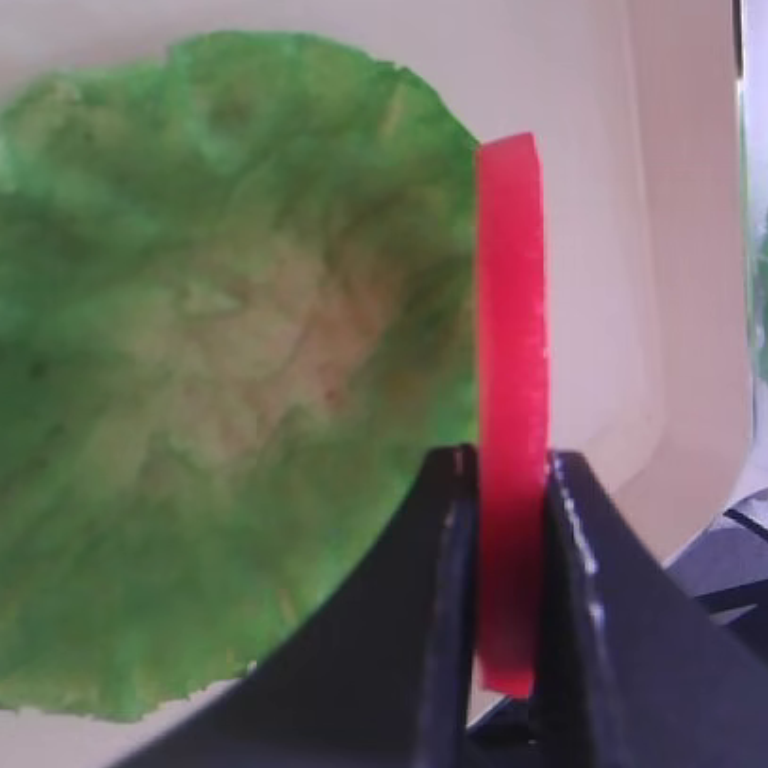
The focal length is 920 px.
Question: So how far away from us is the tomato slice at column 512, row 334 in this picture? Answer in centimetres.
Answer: 10 cm.

